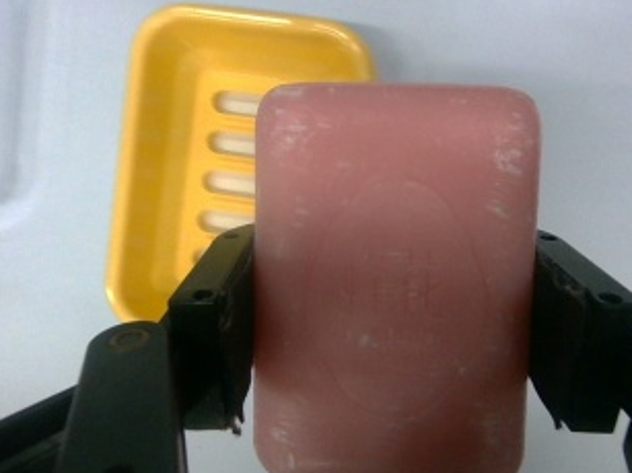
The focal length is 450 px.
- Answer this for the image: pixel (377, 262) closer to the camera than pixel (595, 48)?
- Yes.
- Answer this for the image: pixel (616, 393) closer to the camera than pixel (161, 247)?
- Yes.
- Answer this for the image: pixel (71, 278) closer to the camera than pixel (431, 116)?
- No.
